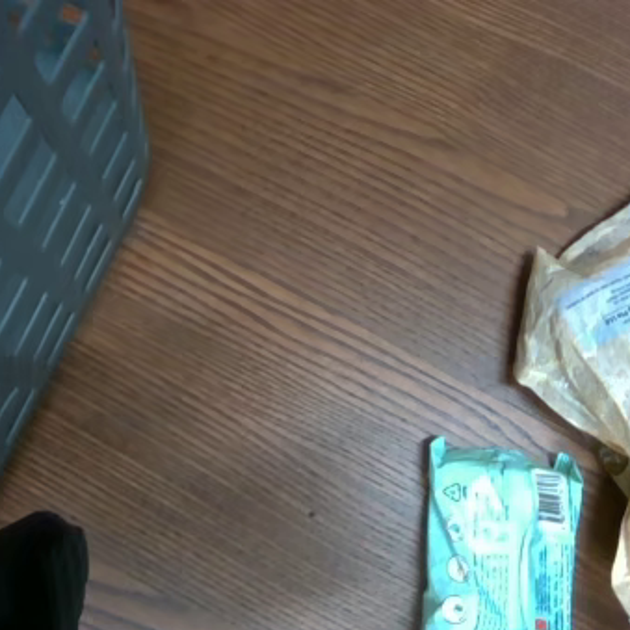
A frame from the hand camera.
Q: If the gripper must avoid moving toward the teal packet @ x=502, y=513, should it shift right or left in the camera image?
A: left
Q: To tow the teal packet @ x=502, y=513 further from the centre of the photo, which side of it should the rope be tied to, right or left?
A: right
